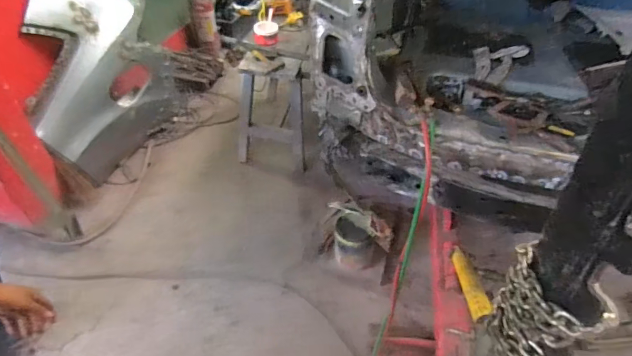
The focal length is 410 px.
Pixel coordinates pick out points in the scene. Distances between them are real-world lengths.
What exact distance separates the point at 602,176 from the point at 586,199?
5.0 cm

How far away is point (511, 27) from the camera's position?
1805 millimetres

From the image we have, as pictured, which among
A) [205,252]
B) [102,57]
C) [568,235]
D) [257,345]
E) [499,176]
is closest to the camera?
[568,235]

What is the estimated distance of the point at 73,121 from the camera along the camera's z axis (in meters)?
1.873

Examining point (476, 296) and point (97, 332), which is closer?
point (476, 296)

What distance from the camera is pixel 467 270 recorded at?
1.238 meters

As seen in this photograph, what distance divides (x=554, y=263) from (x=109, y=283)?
161.5 cm

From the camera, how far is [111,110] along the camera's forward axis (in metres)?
2.022

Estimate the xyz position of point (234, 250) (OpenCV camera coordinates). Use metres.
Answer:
(-0.347, 0.311, 1.743)

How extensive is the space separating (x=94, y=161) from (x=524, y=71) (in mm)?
1864

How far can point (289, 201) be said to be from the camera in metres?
2.070

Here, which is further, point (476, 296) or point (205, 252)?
point (205, 252)

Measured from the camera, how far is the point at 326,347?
1.441 m

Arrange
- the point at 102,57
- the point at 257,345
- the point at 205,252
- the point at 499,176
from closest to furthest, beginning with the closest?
the point at 499,176
the point at 257,345
the point at 205,252
the point at 102,57

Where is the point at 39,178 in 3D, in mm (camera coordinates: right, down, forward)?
(-1172, 3, 1729)

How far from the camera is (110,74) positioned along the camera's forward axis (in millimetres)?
2001

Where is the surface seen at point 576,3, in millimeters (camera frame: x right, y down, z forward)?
(1045, -700, 1638)

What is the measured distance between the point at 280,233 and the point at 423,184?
0.824 metres

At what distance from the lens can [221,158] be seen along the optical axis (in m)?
2.112

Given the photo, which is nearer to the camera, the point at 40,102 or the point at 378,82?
the point at 378,82

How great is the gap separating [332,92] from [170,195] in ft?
3.720

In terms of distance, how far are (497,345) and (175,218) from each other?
151.8cm

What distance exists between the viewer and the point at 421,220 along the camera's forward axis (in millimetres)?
1638
